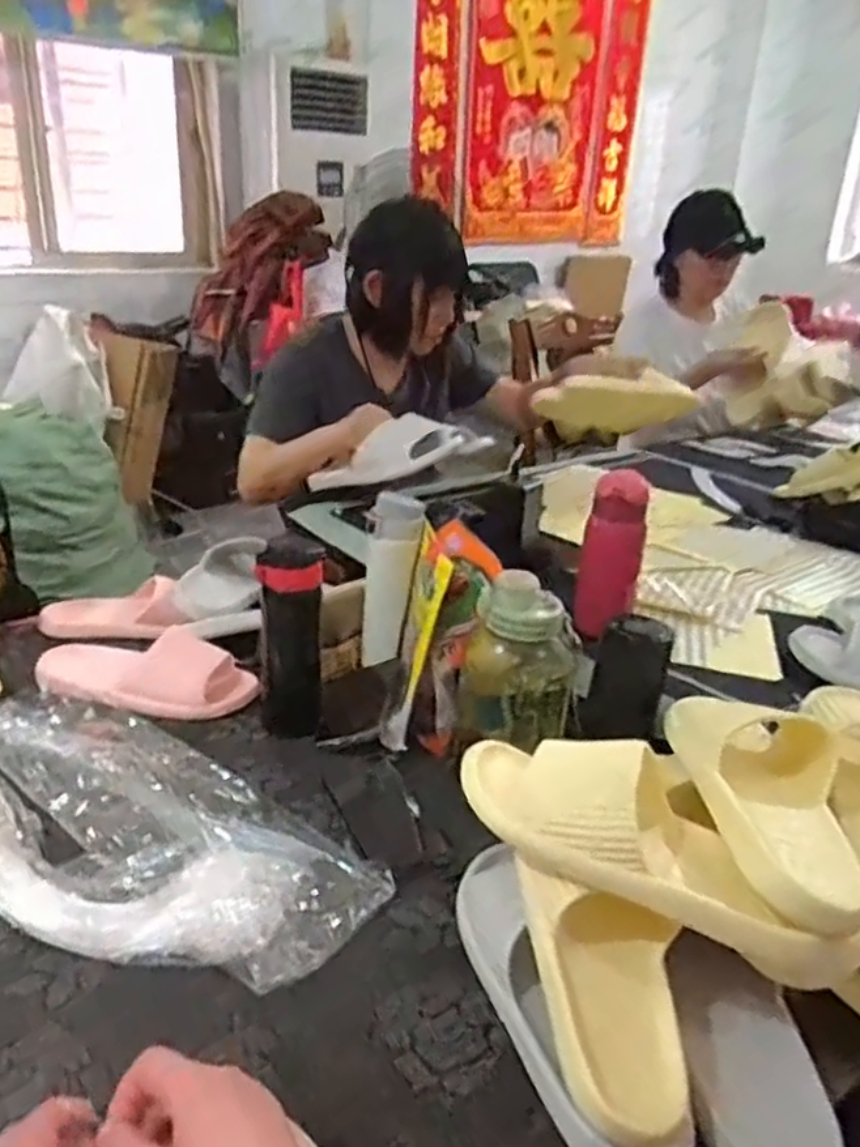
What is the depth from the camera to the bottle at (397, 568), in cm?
102.2
